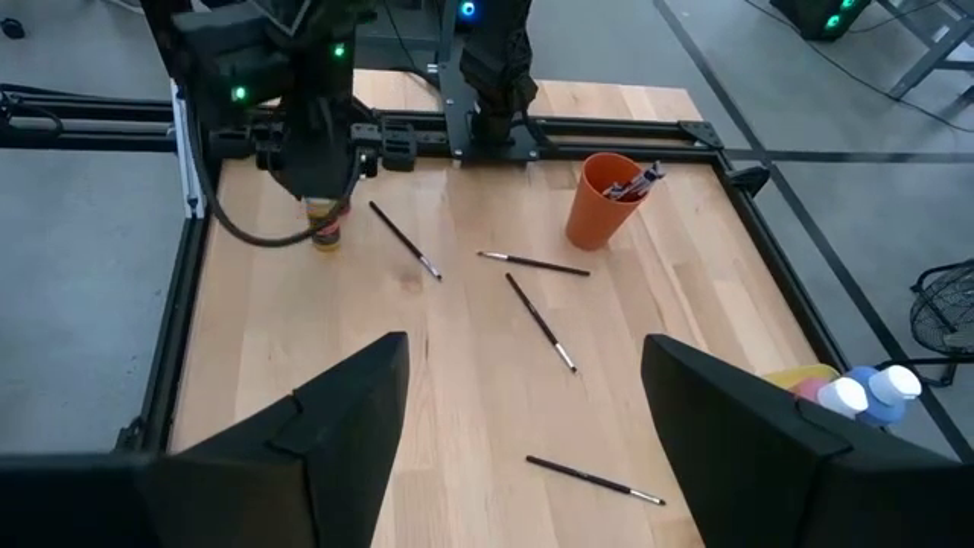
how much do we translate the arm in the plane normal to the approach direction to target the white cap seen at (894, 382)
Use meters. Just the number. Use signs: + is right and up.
(0.327, -0.174)
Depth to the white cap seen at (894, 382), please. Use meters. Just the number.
0.404
